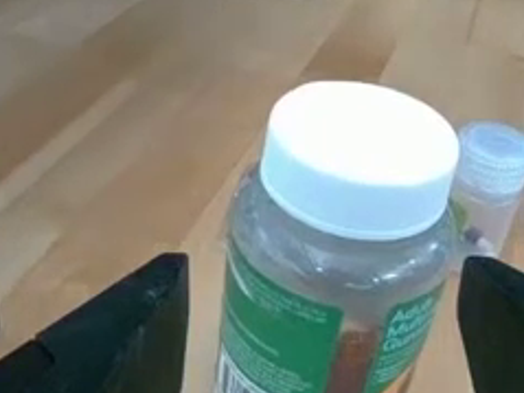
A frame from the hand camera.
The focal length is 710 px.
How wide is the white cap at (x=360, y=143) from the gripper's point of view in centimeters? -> Around 4.6 cm
